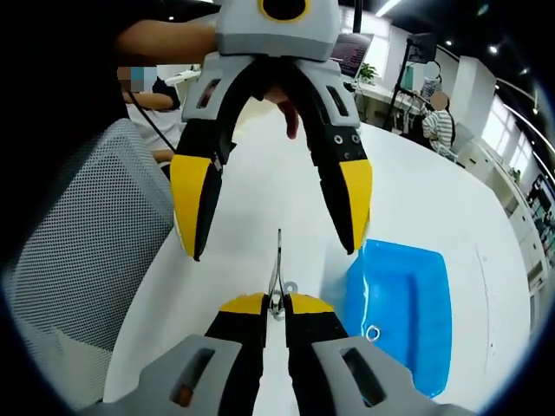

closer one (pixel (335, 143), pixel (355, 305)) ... Pixel (335, 143)
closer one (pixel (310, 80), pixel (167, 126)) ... Pixel (310, 80)
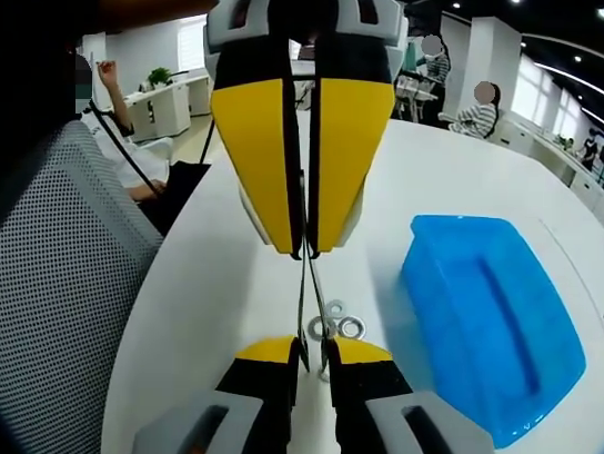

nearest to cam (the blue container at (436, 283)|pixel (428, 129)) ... The blue container at (436, 283)
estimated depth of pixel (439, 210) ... 260 mm
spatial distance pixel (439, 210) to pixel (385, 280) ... 145 mm
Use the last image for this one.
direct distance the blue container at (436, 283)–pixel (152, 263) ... 233 mm
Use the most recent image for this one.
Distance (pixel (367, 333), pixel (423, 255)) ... 67 mm
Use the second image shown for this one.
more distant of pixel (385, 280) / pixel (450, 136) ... Pixel (450, 136)
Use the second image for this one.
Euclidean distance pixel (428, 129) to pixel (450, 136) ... 70 mm
